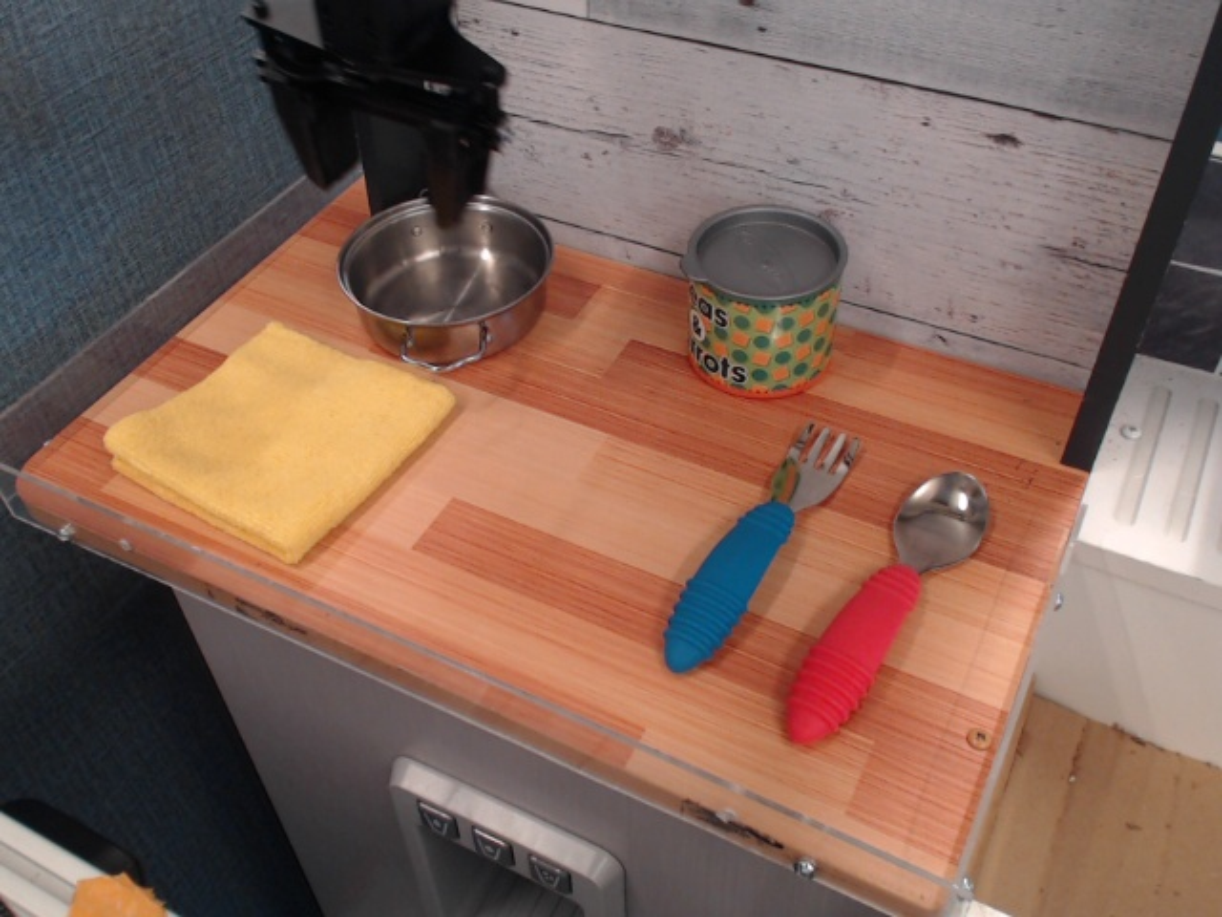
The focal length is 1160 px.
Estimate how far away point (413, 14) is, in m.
0.399
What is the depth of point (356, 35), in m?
0.392
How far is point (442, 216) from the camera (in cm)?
43.9
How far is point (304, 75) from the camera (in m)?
0.426
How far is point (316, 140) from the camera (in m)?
0.440
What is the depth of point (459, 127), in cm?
40.2
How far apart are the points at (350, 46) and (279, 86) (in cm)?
4.0
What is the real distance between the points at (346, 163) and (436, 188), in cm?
5.9
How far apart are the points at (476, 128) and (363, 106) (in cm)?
4.7
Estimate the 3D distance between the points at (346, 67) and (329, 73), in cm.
2.8
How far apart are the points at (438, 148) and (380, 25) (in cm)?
4.5
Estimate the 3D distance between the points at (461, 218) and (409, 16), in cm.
7.4
